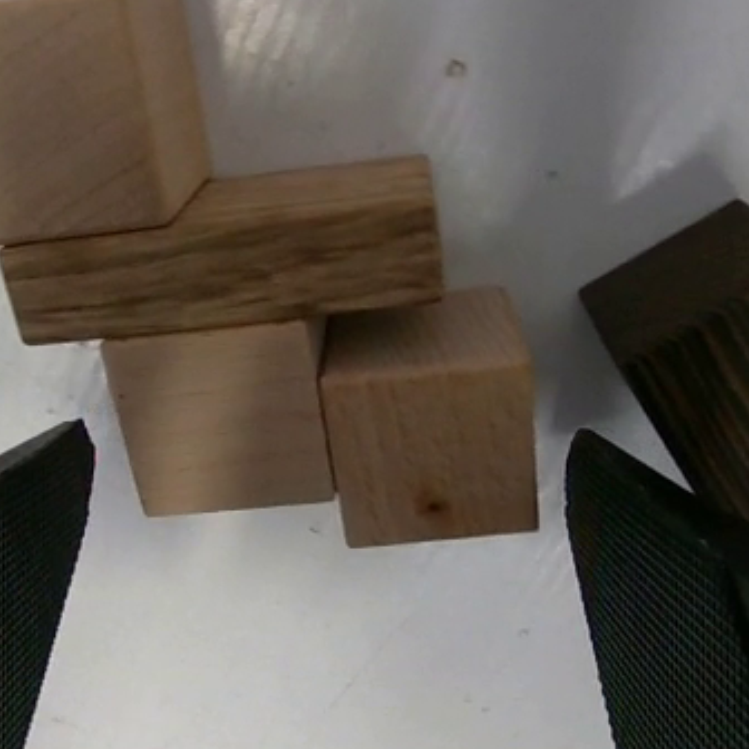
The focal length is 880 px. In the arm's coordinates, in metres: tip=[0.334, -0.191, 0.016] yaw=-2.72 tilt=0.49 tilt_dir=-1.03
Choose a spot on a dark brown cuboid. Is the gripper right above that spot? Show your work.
Dark brown cuboid: pixel (725, 326)
Where the gripper would land: (323, 441)
Offset right in the image ≈ 0.056 m
Offset up in the image ≈ 0.031 m
Image right, in the arm's axes = (cos(yaw), sin(yaw)) = (cos(-2.72), sin(-2.72)) = (-0.912, -0.409)
Image up, in the arm's axes = (-sin(yaw), cos(yaw)) = (0.409, -0.912)
Move = offset right · image right + offset up · image up = 0.056 · (-0.912, -0.409) + 0.031 · (0.409, -0.912) = (-0.038, -0.051) m
Target = tip + move = (0.334, -0.191) + (-0.038, -0.051) = (0.296, -0.242) m
Distance to move = √((-0.038)² + (-0.051)²) = 0.064 m
Lined up (within 0.02 m)? 0.064 ≥ 0.02, so no
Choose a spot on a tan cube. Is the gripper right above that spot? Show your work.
Tan cube: pixel (56, 103)
Where the gripper would land: (323, 441)
Offset right in the image ≈ -0.031 m
Offset up in the image ≈ 0.059 m
Image right, in the arm's axes = (cos(yaw), sin(yaw)) = (cos(-2.72), sin(-2.72)) = (-0.912, -0.409)
Image up, in the arm's axes = (-sin(yaw), cos(yaw)) = (0.409, -0.912)
Move = offset right · image right + offset up · image up = -0.031 · (-0.912, -0.409) + 0.059 · (0.409, -0.912) = (0.052, -0.041) m
Target = tip + move = (0.334, -0.191) + (0.052, -0.041) = (0.386, -0.232) m
Distance to move = √(0.052² + (-0.041)²) = 0.066 m
Lined up (within 0.02 m)? 0.066 ≥ 0.02, so no
